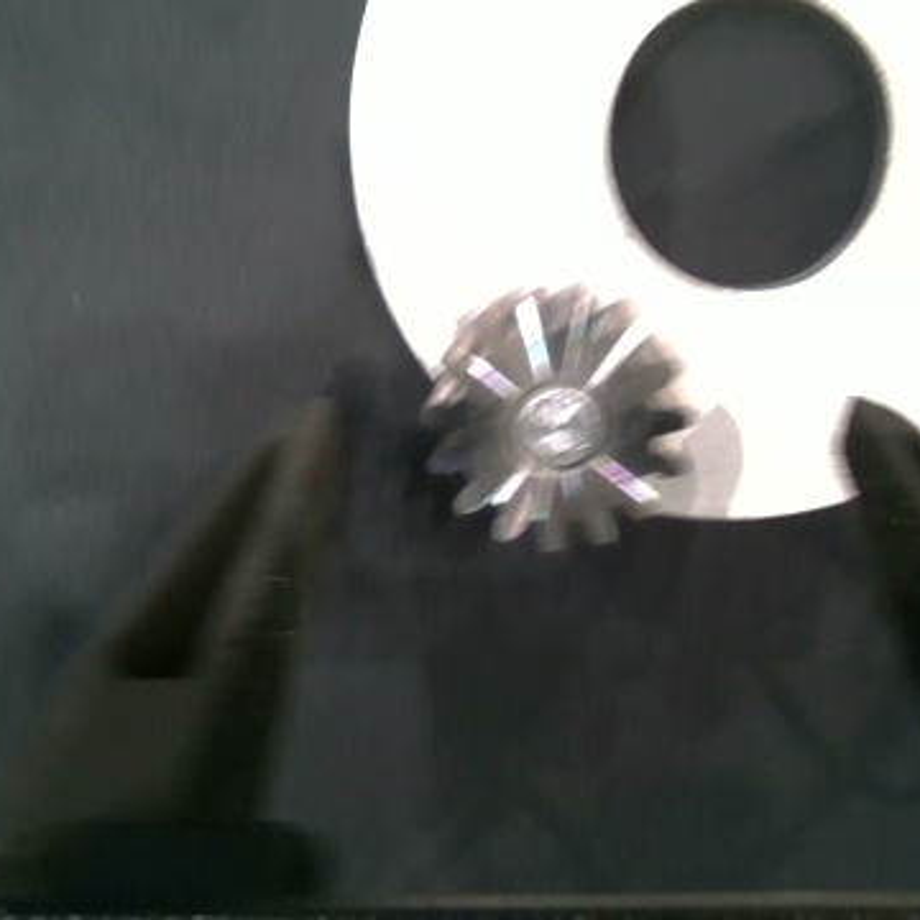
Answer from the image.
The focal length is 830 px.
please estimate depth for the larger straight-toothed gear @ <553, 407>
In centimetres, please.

Close to 12.8 cm.

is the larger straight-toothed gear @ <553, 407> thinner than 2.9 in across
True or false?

true

